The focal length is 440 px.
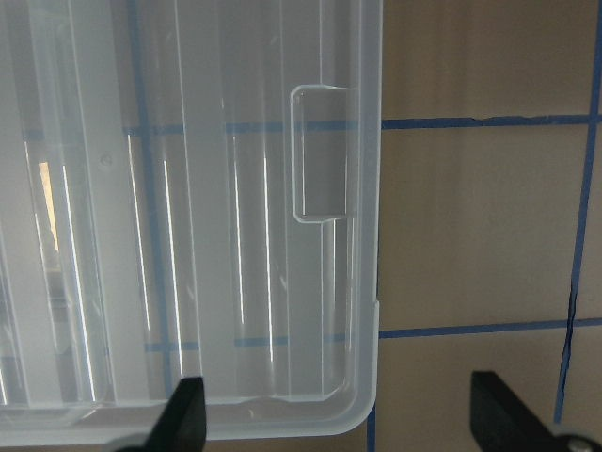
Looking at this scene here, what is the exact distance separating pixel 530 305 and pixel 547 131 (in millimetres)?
203

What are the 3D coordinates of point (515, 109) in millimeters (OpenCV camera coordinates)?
(227, -124, 465)

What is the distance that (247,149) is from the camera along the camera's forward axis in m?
0.45

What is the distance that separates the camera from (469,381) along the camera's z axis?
1.764 ft

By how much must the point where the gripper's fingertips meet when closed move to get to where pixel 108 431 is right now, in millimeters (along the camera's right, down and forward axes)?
(-171, 111, 197)

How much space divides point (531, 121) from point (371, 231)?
0.961 ft

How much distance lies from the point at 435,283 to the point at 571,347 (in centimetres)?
19.9

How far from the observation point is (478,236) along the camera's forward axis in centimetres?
49.4

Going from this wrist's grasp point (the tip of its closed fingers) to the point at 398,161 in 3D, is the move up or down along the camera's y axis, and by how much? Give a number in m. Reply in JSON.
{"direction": "up", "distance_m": 0.127}

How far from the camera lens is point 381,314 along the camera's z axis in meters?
0.51

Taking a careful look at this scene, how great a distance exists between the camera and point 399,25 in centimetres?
43.7

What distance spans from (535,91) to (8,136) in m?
0.53

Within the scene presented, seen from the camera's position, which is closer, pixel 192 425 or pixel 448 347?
pixel 192 425

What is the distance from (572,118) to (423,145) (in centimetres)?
16.6

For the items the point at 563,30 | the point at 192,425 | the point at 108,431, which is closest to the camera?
the point at 192,425

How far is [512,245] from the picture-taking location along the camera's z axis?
0.50 meters

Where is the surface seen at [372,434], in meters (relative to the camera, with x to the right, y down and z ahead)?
(0.087, 0.260, 0.546)

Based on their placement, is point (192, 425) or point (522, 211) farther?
point (522, 211)

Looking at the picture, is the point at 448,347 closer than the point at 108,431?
No

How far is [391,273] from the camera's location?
0.50 meters

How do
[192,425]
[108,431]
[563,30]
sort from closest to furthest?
1. [192,425]
2. [108,431]
3. [563,30]

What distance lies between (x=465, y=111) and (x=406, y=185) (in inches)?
3.81

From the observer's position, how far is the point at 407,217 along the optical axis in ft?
1.59

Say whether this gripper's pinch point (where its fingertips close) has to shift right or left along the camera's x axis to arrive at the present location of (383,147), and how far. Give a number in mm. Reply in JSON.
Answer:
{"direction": "right", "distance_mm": 74}

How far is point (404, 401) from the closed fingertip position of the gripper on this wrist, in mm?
425

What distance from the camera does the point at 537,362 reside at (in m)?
0.54

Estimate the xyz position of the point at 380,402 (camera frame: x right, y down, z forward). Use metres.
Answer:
(0.095, 0.216, 0.536)
